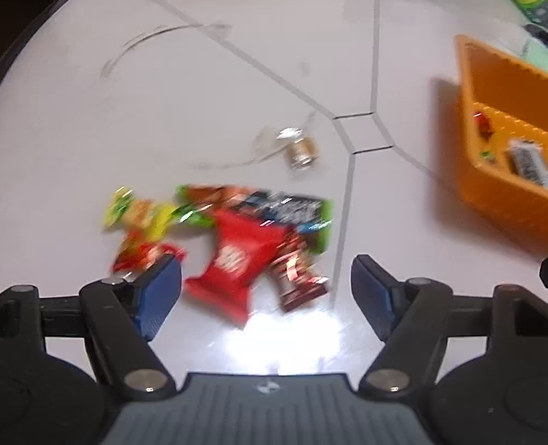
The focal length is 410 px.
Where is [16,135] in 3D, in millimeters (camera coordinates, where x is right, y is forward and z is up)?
(-232, 315, 71)

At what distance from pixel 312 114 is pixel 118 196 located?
0.638 ft

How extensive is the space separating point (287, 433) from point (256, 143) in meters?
0.31

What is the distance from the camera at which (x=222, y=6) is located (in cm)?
46.1

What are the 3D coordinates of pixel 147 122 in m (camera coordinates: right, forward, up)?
(-0.112, 0.344, 0.086)

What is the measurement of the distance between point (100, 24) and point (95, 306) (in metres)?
0.44

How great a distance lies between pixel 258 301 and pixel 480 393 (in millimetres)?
228

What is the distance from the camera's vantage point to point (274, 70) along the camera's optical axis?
0.41 metres

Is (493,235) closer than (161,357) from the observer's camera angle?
No

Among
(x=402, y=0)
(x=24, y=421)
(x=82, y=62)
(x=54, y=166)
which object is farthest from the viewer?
(x=402, y=0)

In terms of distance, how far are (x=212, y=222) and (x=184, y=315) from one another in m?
0.07

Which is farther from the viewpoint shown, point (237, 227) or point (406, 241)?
point (406, 241)

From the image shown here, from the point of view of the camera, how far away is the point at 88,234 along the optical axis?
28.1 centimetres

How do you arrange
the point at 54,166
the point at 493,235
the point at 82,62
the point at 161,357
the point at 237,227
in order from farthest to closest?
the point at 82,62, the point at 493,235, the point at 54,166, the point at 237,227, the point at 161,357

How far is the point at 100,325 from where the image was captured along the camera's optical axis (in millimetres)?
80

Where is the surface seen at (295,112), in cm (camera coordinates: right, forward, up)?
(2.0, 37.8, 10.3)

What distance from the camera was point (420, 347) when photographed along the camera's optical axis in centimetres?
7.3

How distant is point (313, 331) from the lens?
273 mm

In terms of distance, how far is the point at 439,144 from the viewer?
0.39 m

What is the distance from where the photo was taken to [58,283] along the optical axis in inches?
10.20

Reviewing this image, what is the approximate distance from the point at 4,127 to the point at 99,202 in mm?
137

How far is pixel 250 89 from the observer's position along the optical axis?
1.265ft
